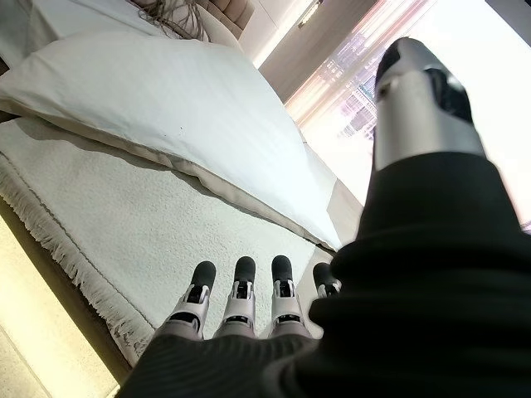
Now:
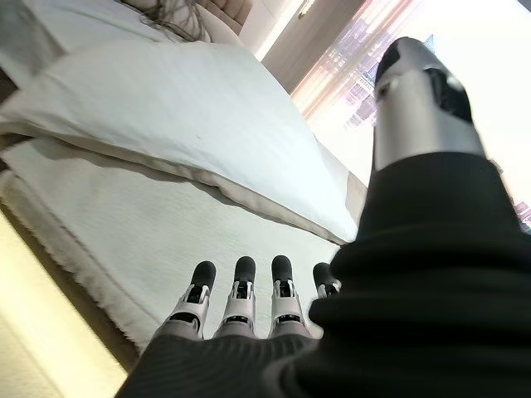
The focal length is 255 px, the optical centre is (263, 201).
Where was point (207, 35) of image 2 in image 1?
[206, 35]
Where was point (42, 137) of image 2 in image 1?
[27, 116]
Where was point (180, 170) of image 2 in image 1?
[161, 158]
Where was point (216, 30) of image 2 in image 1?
[215, 31]
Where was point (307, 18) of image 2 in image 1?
[307, 28]
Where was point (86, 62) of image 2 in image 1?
[77, 48]
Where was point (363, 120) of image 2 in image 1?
[357, 131]
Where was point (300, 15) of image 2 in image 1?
[301, 24]
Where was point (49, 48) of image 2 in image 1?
[43, 33]
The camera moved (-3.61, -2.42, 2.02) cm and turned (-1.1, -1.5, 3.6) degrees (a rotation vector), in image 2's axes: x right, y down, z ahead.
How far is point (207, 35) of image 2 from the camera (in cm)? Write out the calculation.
Same point in image 1: (206, 35)
Lens distortion: small
Corrected for the turn = (206, 35) rotated by (1.1, 1.5, -3.6) degrees = (202, 33)
Parallax in x = 202 − 207 = -5 px, too small to triangulate
Estimated depth ≈ 151.8 cm
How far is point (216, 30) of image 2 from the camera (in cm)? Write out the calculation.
Same point in image 1: (215, 31)
Lens distortion: small
Corrected for the turn = (215, 31) rotated by (1.1, 1.5, -3.6) degrees = (211, 28)
Parallax in x = 211 − 216 = -5 px, too small to triangulate
Estimated depth ≈ 165.2 cm
